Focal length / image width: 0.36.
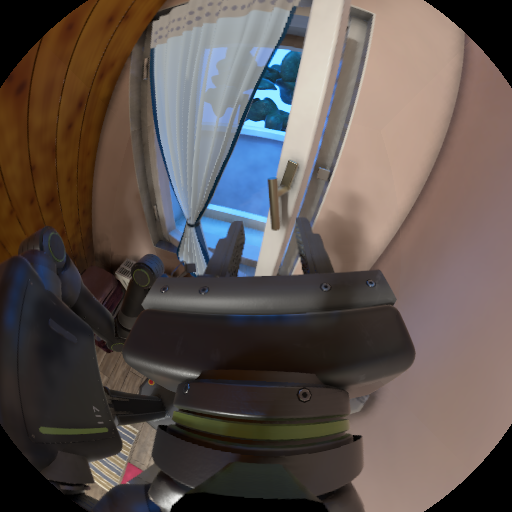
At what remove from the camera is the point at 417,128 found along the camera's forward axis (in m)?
0.188

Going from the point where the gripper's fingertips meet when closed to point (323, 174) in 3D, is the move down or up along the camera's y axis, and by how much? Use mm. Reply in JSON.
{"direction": "up", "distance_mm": 137}

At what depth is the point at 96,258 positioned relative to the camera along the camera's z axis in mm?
904

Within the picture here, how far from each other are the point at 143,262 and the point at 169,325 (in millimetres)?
353

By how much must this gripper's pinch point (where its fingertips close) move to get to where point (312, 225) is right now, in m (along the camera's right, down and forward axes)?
(0.118, -0.046, 0.248)

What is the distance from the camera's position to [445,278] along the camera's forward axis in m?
0.178

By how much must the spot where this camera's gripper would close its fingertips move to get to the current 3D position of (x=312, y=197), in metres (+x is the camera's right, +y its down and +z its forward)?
(0.119, -0.112, 0.239)

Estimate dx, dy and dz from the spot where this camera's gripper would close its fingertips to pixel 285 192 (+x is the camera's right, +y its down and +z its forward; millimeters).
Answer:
(27, -61, 74)

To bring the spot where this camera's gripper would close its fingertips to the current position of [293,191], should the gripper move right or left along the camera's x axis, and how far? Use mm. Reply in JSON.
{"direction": "right", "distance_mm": 40}

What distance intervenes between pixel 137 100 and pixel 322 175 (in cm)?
49.8

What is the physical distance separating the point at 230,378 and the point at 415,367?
1.087 feet

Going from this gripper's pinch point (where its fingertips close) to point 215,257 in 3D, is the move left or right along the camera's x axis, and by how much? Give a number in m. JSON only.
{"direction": "left", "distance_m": 0.038}

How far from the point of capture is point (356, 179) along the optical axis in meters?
0.306

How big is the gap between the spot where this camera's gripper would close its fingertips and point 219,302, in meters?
0.105

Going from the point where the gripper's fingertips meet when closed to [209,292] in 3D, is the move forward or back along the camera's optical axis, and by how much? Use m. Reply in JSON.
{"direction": "back", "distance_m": 0.087}

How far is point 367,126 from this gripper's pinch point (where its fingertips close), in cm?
28.6

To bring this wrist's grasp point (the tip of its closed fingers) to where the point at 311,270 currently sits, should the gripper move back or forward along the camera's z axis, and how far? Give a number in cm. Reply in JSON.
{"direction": "back", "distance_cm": 6.4}

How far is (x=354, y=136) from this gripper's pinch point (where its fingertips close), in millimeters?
268

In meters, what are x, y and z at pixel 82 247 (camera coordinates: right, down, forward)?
(-0.914, -0.045, 0.667)

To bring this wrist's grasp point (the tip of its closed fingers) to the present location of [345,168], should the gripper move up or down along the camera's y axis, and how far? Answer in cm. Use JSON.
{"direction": "up", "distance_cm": 14.4}
